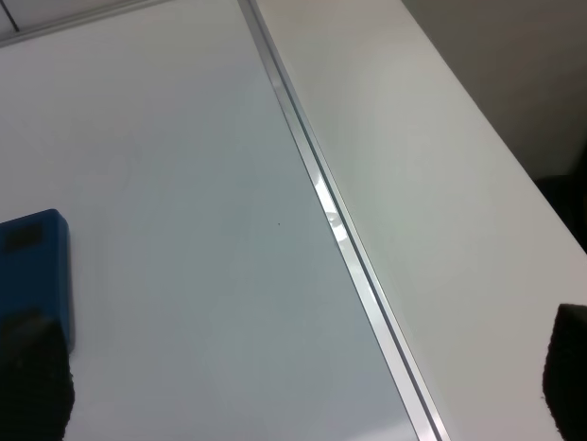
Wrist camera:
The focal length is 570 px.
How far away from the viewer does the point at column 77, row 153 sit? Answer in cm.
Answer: 50.7
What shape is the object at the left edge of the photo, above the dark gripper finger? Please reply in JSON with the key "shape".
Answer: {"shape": "rectangular with rounded corners"}
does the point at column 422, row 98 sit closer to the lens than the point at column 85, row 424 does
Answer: No.
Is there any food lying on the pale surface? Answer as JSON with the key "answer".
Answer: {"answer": "no"}
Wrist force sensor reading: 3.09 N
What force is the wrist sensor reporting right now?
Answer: 3.09 N
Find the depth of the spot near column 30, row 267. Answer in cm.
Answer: 40.6
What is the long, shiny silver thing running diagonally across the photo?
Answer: It looks like a metal strip or frame edge along the flat pale surface.
